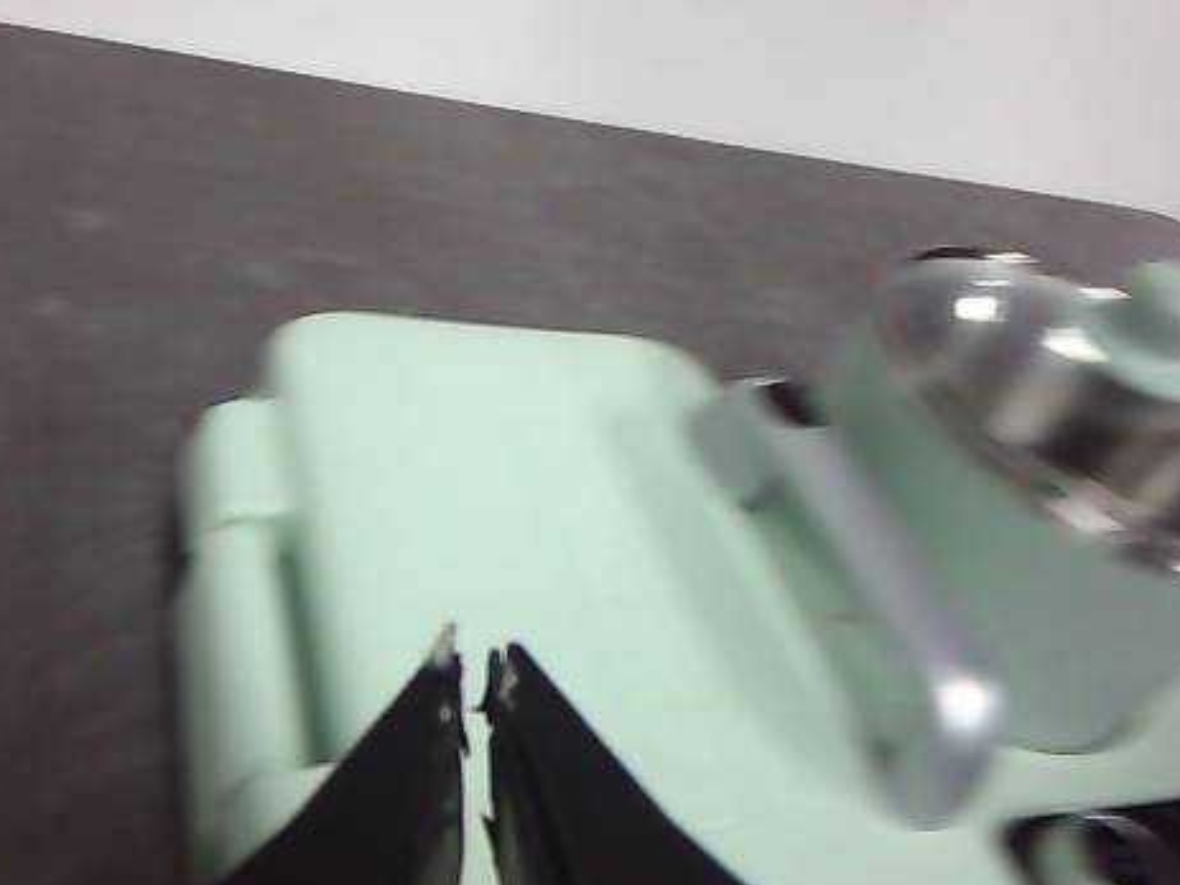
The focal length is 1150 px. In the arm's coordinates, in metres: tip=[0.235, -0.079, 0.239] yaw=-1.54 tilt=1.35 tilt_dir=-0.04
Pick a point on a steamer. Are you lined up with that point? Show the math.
Steamer: at (1071, 534)
Where the gripper would land if lowered straight down: below the picture
Error right in the picture ~ 0.191 m
Error up in the picture ~ 0.165 m
Picture right, in the arm's axes = (cos(yaw), sin(yaw)) = (cos(-1.54), sin(-1.54)) = (0.031, -1.000)
Picture up, in the arm's axes = (-sin(yaw), cos(yaw)) = (1.000, 0.031)
Move = error right * picture right + error up * picture up = 0.191 * (0.031, -1.000) + 0.165 * (1.000, 0.031) = (0.171, -0.186) m
New position = tip + move = (0.235, -0.079) + (0.171, -0.186) = (0.406, -0.265) m
Distance to move = sqrt(0.171**2 + (-0.186)**2) = 0.253 m
Lined up (within 0.02 m)? 0.253 >= 0.02, so no
